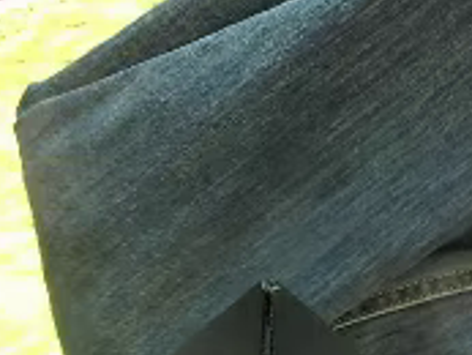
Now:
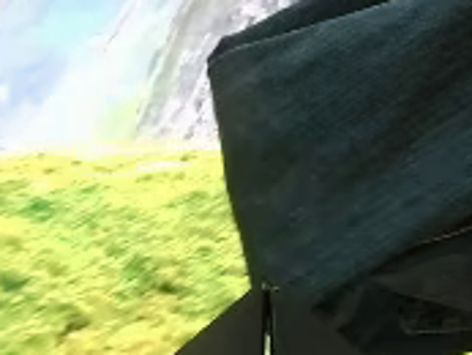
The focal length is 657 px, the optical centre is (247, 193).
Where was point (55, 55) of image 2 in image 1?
out of view
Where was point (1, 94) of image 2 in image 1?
out of view
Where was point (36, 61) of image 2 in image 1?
out of view
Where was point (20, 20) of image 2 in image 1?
out of view
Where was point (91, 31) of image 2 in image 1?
out of view
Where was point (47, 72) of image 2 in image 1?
out of view
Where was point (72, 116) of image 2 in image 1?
out of view
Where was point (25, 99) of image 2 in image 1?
out of view
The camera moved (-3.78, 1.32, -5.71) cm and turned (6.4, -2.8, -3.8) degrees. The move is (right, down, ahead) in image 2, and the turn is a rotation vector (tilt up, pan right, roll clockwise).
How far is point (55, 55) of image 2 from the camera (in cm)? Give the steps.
In image 1: out of view, so can't triangulate
Depth by eye ≈ 48.7 cm
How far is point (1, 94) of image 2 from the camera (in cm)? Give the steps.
In image 1: out of view, so can't triangulate
Depth by eye ≈ 47.9 cm
